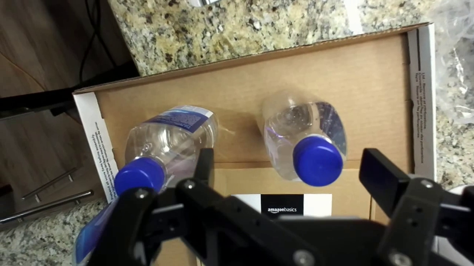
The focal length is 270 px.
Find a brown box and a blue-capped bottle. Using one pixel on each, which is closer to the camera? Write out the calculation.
Brown box: at (367, 71), depth ≈ 32.9 cm
Blue-capped bottle: at (301, 128), depth ≈ 20.1 cm
Comparison: 20.1 < 32.9
Closer to the camera: blue-capped bottle
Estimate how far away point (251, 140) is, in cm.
36.0
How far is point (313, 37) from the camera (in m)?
0.327
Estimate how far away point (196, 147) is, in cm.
23.6
